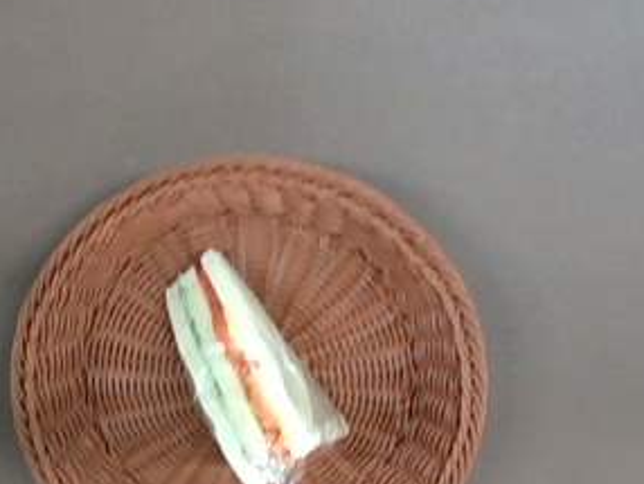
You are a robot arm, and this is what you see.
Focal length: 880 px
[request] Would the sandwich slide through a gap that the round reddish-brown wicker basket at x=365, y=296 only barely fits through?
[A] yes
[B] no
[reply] [A]
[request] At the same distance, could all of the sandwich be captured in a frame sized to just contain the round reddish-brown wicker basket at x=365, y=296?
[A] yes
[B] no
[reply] [A]
